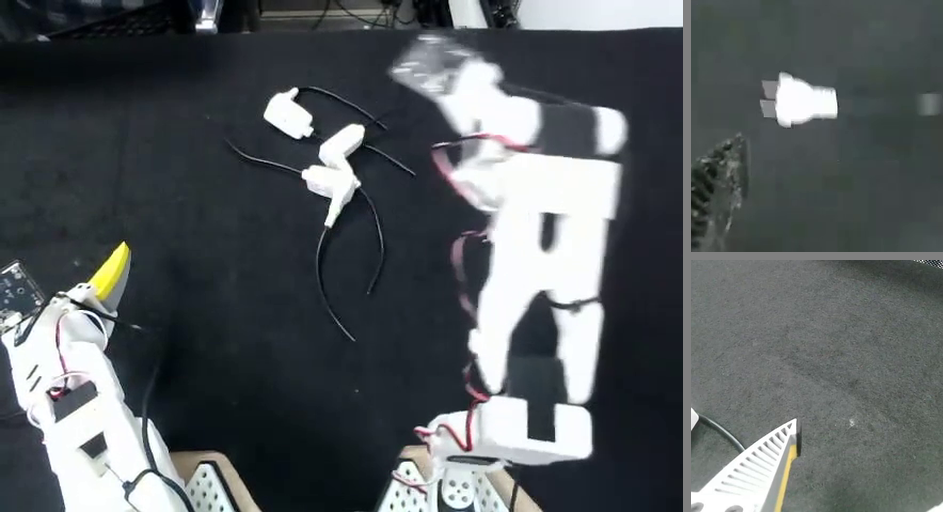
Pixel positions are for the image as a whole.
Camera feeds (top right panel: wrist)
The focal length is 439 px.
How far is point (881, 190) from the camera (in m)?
0.315
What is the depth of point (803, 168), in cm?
29.3
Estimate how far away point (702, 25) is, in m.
0.254
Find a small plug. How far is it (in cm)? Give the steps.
Location: (803, 103)
Edges: (790, 127), (805, 81)
Span in pixels = sqrt((805 - 790)^2 + (127 - 81)^2) = 48 px
True span: about 3.1 cm
Depth = focal length * true span / span in pixels = 439 * 3.1 / 48 = 28.4 cm
